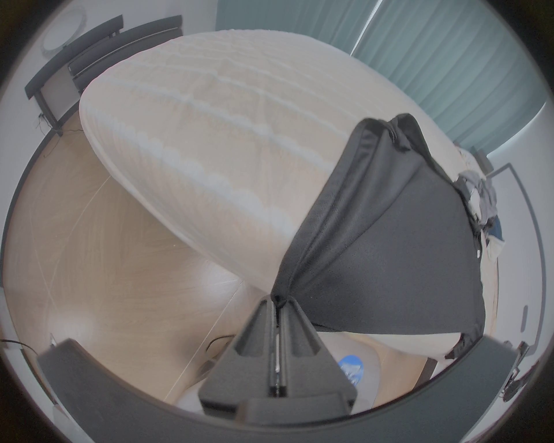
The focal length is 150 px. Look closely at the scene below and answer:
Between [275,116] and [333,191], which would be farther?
[275,116]

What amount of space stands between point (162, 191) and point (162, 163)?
0.03 m

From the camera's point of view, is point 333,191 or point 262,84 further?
point 262,84

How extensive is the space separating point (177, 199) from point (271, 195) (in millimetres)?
86

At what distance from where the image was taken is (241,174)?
0.396 feet

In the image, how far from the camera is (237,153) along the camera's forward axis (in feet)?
0.41

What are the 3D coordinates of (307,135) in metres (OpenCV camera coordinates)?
(0.035, -0.098, 0.154)

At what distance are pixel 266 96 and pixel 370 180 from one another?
17.2 cm

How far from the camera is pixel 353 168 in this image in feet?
0.48

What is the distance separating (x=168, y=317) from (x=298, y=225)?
554 millimetres

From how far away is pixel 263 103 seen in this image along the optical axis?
158 mm

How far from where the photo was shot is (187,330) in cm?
38.1

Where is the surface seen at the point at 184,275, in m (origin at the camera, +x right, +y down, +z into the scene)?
(-0.303, 0.178, 0.432)

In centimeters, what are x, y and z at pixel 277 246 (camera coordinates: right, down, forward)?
(0.1, 2.0, 11.7)

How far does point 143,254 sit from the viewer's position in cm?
41.7

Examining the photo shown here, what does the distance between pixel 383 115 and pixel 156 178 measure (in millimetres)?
425

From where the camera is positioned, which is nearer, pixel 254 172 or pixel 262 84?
pixel 254 172

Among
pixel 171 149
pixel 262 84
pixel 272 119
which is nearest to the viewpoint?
pixel 171 149

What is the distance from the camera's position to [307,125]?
16.0 cm

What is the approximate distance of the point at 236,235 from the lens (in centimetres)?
12.0

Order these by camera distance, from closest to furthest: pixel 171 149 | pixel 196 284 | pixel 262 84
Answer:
1. pixel 171 149
2. pixel 262 84
3. pixel 196 284

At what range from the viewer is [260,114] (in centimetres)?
14.9

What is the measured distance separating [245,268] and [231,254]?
0.02m
